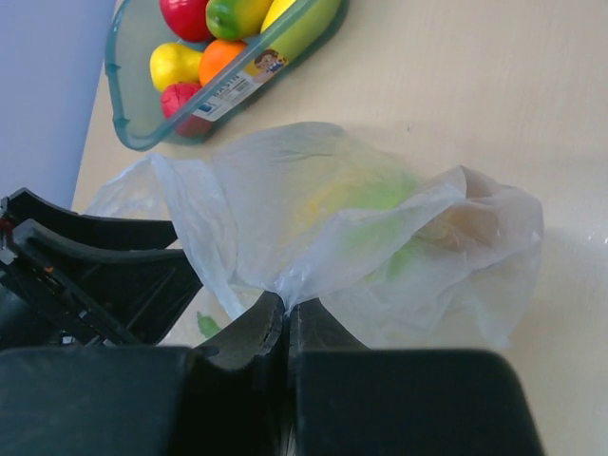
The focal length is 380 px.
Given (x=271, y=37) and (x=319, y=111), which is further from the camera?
(x=319, y=111)

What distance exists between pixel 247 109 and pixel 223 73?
9.6 centimetres

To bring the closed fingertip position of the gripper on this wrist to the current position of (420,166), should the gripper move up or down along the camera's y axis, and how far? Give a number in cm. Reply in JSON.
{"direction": "up", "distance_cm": 7.8}

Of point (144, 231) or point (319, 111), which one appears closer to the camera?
point (144, 231)

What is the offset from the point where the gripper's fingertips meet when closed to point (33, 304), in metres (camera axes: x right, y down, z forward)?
(-0.144, 0.021, 0.054)

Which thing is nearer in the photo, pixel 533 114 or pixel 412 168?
pixel 533 114

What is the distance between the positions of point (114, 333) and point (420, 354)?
0.739 feet

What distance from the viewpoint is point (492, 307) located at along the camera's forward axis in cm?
28.0

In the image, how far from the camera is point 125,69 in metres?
0.542

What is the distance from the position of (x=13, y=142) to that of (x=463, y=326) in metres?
0.800

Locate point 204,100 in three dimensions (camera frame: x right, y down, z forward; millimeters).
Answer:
(-112, -144, 413)

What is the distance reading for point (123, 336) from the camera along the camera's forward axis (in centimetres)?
22.1

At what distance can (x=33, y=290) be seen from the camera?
19.8 cm

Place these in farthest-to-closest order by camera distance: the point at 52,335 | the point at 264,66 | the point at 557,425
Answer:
the point at 264,66 → the point at 557,425 → the point at 52,335

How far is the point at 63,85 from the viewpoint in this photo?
72.2 cm

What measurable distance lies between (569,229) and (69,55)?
33.94 inches

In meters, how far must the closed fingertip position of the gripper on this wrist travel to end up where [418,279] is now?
0.149

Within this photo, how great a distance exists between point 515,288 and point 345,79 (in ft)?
0.881

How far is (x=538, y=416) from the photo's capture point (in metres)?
0.266

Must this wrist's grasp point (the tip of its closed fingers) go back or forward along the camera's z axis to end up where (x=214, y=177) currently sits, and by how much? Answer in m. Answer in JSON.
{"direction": "forward", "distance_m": 0.126}

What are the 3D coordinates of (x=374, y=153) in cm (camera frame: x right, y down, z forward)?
(6.8, -7.6, 36.7)

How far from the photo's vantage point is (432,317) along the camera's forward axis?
28.8cm

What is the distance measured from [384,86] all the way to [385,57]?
0.108ft

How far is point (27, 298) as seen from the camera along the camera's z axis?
20.1cm

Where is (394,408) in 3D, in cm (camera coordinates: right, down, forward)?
(0.7, 1.5, 3.0)

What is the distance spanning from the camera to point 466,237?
269mm

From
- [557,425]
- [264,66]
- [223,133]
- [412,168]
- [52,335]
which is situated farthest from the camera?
[223,133]
